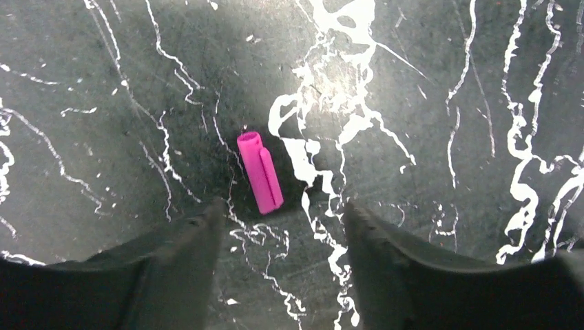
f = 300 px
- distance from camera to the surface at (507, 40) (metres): 0.150
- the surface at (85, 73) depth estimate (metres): 0.115
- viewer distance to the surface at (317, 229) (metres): 0.177
